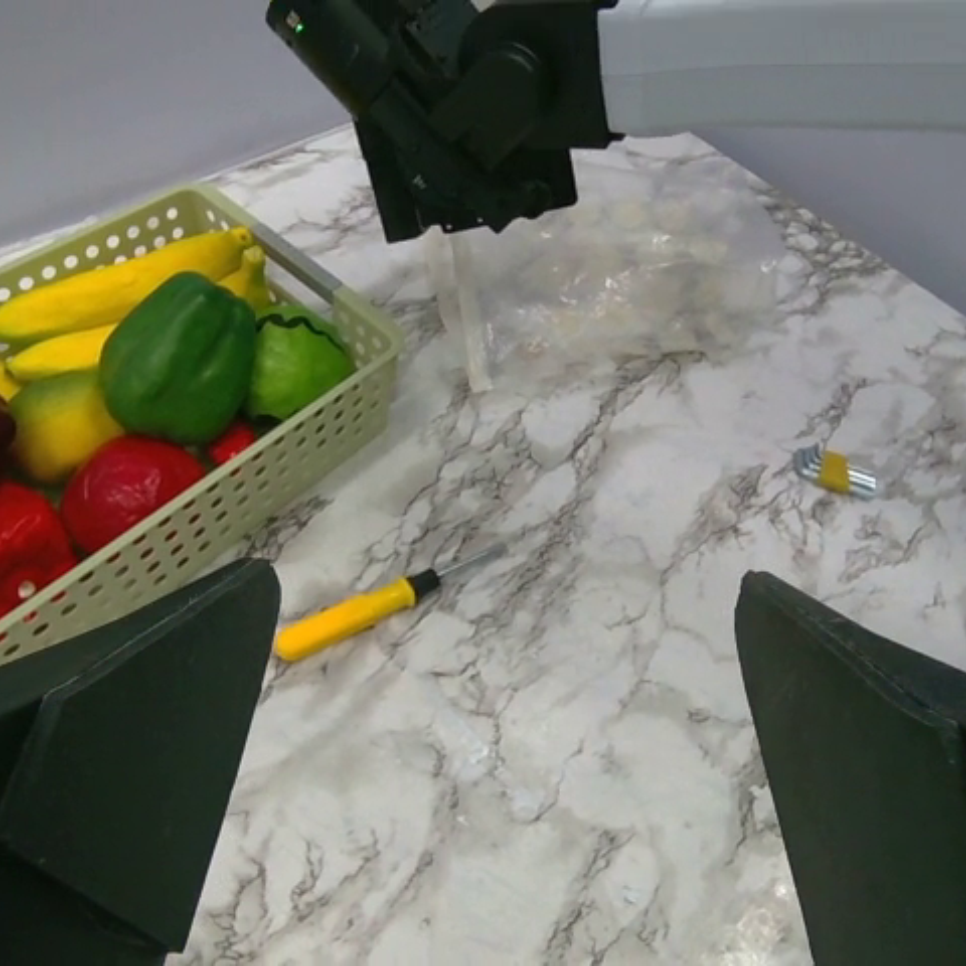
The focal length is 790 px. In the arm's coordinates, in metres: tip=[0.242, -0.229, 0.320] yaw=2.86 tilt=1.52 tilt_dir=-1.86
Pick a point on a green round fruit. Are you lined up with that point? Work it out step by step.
Green round fruit: pixel (300, 361)
Going straight down, the gripper lands at: (437, 892)
Error right in the picture: about -0.103 m
Error up in the picture: about 0.268 m
Picture right, in the arm's axes = (cos(yaw), sin(yaw)) = (cos(2.86), sin(2.86)) = (-0.961, 0.278)
Picture up, in the arm's axes = (-sin(yaw), cos(yaw)) = (-0.278, -0.961)
Move = error right * picture right + error up * picture up = -0.103 * (-0.961, 0.278) + 0.268 * (-0.278, -0.961) = (0.024, -0.286) m
Goal = tip + move = (0.242, -0.229) + (0.024, -0.286) = (0.266, -0.515) m
Distance to move = sqrt(0.024^2 + (-0.286)^2) = 0.287 m
Lined up (within 0.02 m)? 0.287 >= 0.02, so no
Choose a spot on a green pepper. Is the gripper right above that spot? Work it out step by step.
Green pepper: pixel (176, 363)
Going straight down, the gripper lands at: (437, 892)
Error right in the picture: about -0.159 m
Error up in the picture: about 0.229 m
Picture right, in the arm's axes = (cos(yaw), sin(yaw)) = (cos(2.86), sin(2.86)) = (-0.961, 0.278)
Picture up, in the arm's axes = (-sin(yaw), cos(yaw)) = (-0.278, -0.961)
Move = error right * picture right + error up * picture up = -0.159 * (-0.961, 0.278) + 0.229 * (-0.278, -0.961) = (0.089, -0.264) m
Goal = tip + move = (0.242, -0.229) + (0.089, -0.264) = (0.331, -0.493) m
Distance to move = sqrt(0.089^2 + (-0.264)^2) = 0.279 m
Lined up (within 0.02 m)? 0.279 >= 0.02, so no
